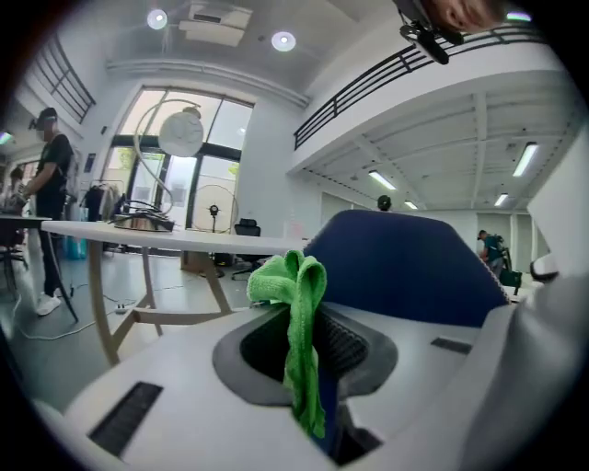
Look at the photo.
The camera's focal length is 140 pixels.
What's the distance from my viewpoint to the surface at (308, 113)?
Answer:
around 311.6cm
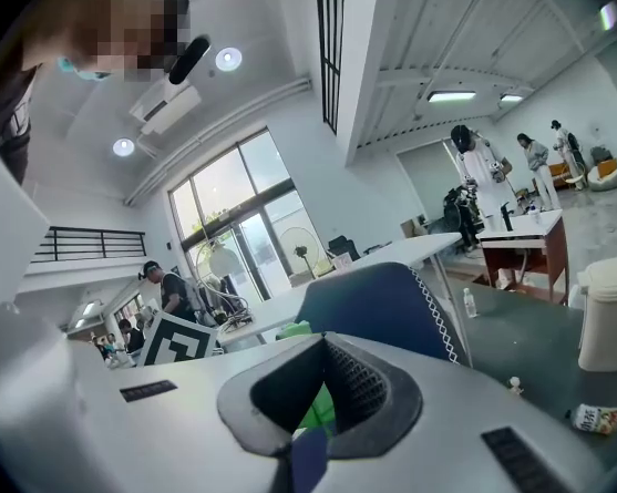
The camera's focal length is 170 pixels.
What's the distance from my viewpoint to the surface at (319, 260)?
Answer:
around 348.5cm
